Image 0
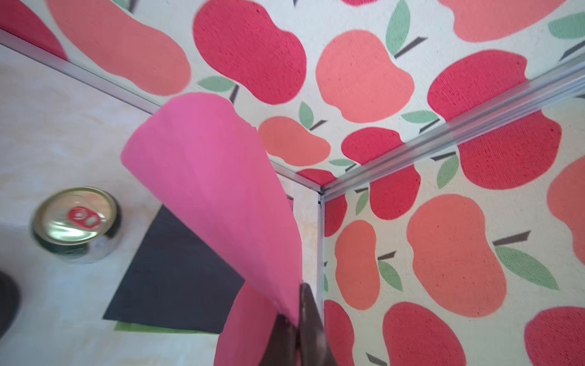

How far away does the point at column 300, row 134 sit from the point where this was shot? about 47.7 centimetres
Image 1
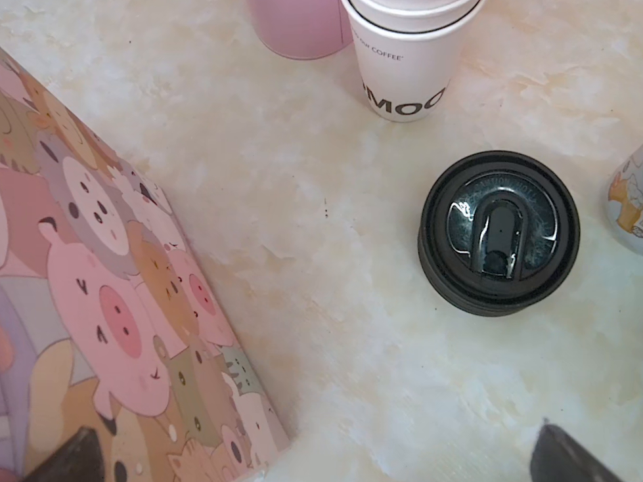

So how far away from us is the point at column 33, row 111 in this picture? about 18.0 centimetres
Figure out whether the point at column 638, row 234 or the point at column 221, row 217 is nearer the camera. the point at column 638, row 234
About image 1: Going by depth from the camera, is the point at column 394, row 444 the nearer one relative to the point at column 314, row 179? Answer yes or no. yes
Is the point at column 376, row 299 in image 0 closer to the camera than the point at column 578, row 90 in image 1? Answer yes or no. no
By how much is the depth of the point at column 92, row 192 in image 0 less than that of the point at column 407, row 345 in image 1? 8.1 centimetres
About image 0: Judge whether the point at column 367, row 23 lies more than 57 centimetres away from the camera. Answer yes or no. no
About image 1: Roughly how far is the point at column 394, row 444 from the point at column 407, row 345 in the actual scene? about 5.7 centimetres
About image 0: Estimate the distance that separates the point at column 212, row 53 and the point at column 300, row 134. about 22.4 centimetres
